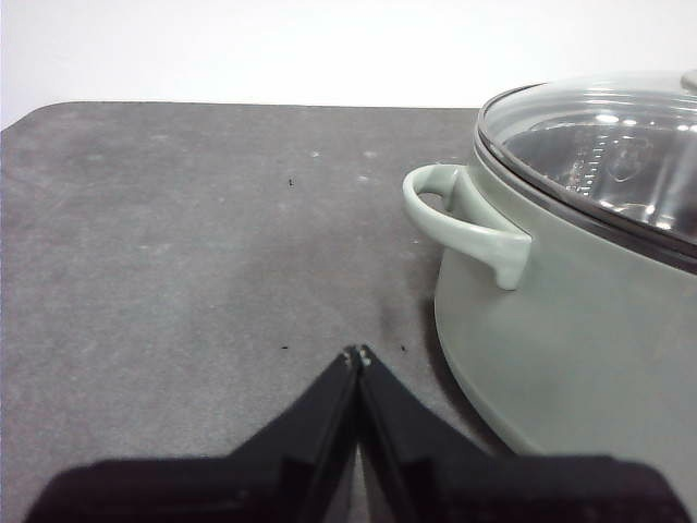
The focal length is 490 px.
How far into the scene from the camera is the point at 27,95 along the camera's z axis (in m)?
0.710

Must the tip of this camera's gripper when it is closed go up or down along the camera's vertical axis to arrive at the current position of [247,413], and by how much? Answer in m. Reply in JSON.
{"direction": "down", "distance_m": 0.054}

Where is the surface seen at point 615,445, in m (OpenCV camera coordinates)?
(0.096, 0.068, 0.185)

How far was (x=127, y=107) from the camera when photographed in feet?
2.295

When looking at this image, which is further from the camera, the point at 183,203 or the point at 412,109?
the point at 412,109

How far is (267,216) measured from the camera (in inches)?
17.68

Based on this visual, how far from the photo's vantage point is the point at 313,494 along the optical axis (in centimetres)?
7.4

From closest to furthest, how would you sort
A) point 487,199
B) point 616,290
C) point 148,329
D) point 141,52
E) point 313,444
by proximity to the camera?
point 313,444 < point 616,290 < point 487,199 < point 148,329 < point 141,52

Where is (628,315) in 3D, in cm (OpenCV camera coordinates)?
(9.0, 1.8, 16.4)

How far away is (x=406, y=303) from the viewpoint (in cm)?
35.1

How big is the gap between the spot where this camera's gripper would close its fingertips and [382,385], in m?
0.028

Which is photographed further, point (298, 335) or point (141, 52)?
point (141, 52)

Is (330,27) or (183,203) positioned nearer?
(183,203)

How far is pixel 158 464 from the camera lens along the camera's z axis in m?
0.057

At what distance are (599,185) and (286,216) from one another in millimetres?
255

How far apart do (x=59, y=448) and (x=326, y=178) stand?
355 millimetres

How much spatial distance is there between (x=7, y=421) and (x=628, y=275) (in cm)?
29.3

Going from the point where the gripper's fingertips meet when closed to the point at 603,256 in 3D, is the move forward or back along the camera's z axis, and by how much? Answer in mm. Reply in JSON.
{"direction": "forward", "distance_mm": 32}

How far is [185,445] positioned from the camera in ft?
0.810

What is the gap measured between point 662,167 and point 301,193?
1.001 ft

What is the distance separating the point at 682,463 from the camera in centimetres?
17.1

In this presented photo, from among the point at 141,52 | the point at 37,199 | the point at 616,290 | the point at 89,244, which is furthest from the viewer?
the point at 141,52

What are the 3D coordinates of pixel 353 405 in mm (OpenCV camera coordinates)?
(-1, 32, 111)

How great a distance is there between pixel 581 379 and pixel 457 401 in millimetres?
102

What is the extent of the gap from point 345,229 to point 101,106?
47.7cm

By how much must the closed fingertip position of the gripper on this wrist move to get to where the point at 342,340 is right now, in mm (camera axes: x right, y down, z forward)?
(-9, 23, 183)

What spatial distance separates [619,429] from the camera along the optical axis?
0.182 meters
